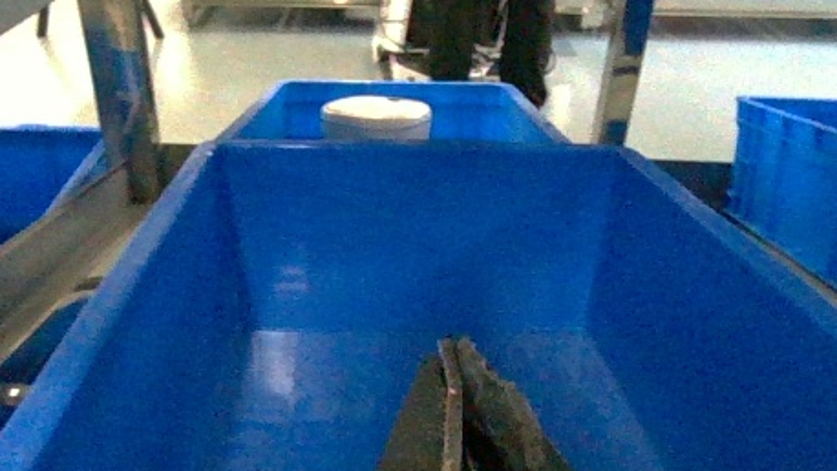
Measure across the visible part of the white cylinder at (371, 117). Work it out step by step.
Real size ≈ 14.2 cm
Edge pixels: (322, 117), (432, 117)
Apparent size = 432 - 322 = 110 px
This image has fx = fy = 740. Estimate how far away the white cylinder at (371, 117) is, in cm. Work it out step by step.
Depth = focal length × real size / apparent size = 740 × 14.2 / 110 = 95.5 cm
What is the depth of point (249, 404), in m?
0.555
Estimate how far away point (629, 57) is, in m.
0.977
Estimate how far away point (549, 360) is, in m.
0.612
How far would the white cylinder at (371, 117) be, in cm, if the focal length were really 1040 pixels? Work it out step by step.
Depth = focal length × real size / apparent size = 1040 × 14.2 / 110 = 134.3 cm
